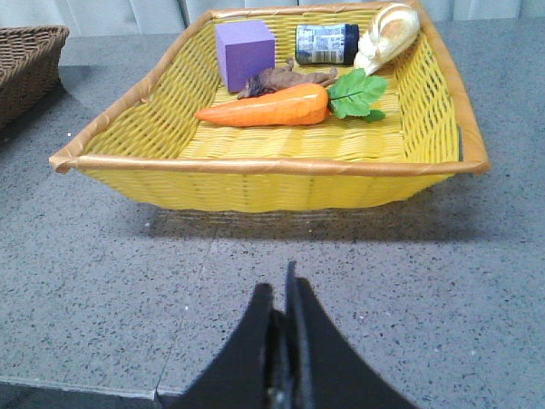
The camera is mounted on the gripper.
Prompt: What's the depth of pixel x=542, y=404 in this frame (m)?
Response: 0.233 metres

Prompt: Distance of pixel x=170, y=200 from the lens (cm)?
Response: 34.5 centimetres

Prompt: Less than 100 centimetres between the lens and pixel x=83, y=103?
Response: Yep

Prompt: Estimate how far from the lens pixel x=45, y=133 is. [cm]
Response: 52.0 centimetres

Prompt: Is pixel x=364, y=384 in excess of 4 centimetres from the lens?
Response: Yep

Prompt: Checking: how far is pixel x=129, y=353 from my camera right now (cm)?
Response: 28.1 centimetres

